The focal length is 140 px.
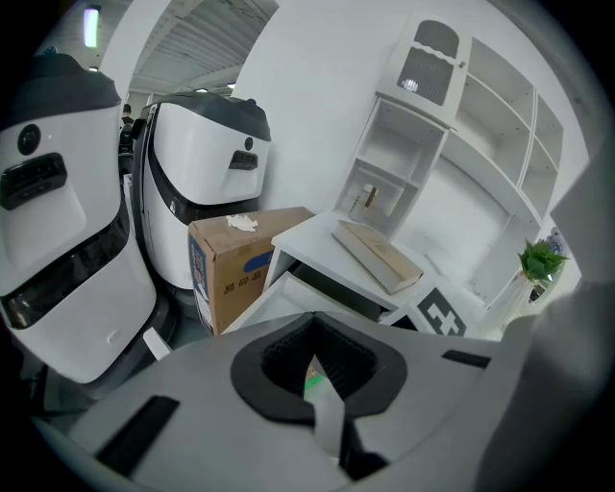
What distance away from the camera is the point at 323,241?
1.136ft

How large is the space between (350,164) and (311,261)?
0.419 metres

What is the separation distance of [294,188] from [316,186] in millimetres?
141

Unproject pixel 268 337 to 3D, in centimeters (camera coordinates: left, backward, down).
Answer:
(2.3, -7.0, 5.1)

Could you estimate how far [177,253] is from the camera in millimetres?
468

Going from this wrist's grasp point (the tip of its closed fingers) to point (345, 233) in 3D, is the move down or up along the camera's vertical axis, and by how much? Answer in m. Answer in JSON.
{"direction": "up", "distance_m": 0.083}

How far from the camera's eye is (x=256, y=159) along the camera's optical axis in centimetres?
57.0

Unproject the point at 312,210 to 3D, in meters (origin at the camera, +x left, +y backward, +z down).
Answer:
(-0.017, -0.854, -0.203)

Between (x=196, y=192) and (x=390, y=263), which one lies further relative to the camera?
(x=196, y=192)

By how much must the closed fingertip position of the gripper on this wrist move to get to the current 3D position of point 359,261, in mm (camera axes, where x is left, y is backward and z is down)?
(-106, -211, -14)

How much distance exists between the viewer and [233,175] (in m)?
0.502

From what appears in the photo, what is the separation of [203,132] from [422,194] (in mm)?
957

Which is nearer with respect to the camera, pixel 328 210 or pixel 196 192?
pixel 196 192

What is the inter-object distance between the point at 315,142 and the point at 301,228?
0.634 metres

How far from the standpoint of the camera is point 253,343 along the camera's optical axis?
0.064 meters

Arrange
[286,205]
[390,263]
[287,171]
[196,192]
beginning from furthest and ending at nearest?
[286,205]
[287,171]
[196,192]
[390,263]

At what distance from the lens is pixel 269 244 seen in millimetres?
452

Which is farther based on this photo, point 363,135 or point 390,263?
point 363,135

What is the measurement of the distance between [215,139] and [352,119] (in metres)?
0.655

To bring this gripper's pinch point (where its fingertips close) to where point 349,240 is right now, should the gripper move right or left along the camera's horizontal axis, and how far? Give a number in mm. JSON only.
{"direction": "right", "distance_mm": 88}

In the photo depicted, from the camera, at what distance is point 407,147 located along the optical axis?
0.558 m

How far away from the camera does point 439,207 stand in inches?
23.66

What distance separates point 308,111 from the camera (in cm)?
65.4

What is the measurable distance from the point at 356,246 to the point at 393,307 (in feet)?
0.493

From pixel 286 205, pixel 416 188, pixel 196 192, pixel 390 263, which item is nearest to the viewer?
pixel 390 263

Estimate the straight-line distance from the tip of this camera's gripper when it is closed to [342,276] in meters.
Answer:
0.153

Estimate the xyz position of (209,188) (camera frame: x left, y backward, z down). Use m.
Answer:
(0.353, -0.431, -0.196)
